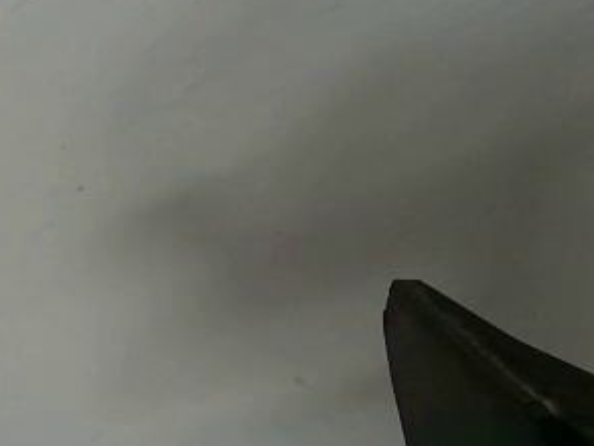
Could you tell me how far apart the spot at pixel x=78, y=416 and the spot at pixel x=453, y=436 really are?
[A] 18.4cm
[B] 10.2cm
A
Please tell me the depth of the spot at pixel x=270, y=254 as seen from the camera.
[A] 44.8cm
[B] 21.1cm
B
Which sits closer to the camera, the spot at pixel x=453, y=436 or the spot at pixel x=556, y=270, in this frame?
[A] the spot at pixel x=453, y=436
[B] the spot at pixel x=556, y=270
A
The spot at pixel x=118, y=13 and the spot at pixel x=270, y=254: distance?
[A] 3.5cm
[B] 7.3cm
B
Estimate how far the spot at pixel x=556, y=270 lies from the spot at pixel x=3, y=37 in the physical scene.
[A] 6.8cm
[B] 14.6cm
B
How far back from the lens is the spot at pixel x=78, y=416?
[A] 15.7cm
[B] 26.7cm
B
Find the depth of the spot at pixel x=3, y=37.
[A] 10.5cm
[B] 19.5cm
B
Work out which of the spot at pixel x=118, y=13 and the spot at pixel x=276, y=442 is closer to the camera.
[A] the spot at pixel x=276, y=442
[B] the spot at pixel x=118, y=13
B
